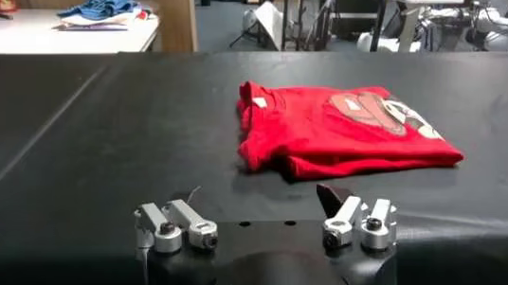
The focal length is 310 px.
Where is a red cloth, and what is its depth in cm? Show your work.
Location: (341, 132)
Opposite edges: (242, 129), (440, 136)
Size in pixels = sqrt((440 - 242)**2 + (136 - 129)**2) = 198 px
Physical size ~ 26.6 cm
Depth = focal length * physical size / size in pixels = 310 * 26.6 / 198 = 41.6 cm
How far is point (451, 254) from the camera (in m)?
0.280
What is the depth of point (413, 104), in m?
0.542
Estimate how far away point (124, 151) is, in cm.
39.8
